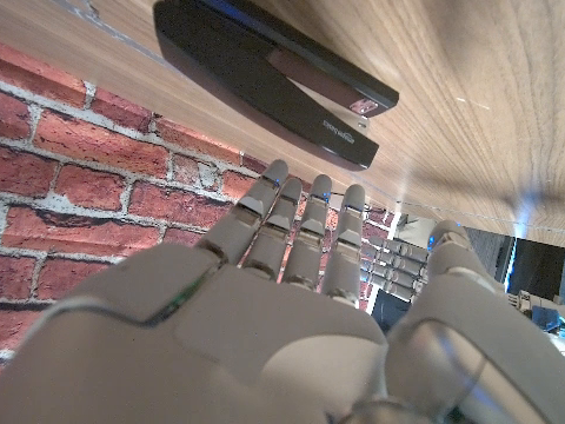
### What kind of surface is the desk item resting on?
A wood-grain tabletop

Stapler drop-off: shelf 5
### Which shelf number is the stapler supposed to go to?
The stapler should go to shelf 5.

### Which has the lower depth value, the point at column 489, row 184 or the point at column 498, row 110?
The point at column 498, row 110

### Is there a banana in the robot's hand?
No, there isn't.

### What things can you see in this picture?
There is a black stapler, a wood-grain surface, a red brick-patterned wall and grey robotic hands.

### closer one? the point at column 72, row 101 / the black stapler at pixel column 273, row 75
The black stapler at pixel column 273, row 75

